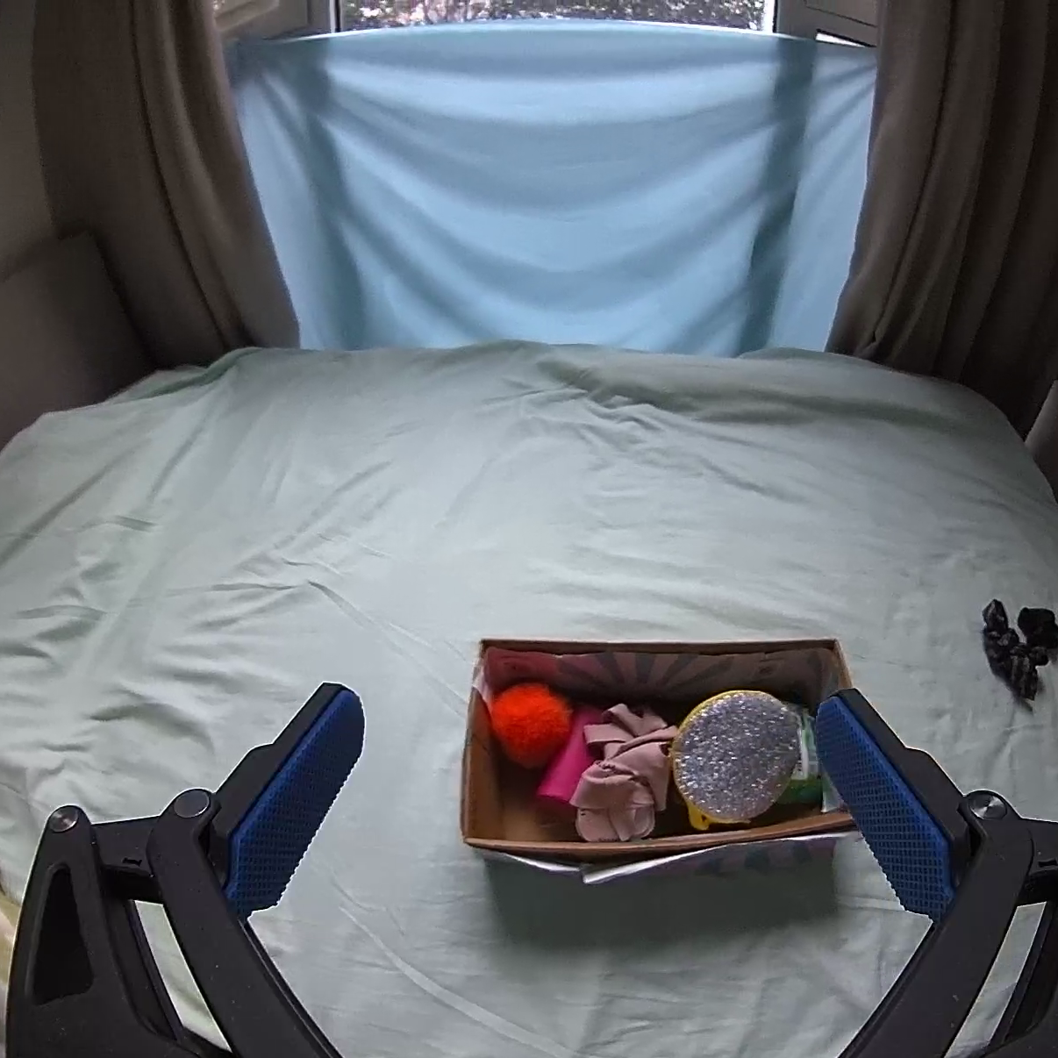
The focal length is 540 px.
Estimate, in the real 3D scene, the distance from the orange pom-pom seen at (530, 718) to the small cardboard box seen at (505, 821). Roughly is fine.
roughly 10 cm
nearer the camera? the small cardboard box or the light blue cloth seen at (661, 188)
the small cardboard box
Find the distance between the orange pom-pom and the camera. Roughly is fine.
roughly 42 cm
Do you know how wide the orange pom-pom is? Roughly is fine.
roughly 7 cm
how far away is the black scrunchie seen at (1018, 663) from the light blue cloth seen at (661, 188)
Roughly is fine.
roughly 96 cm
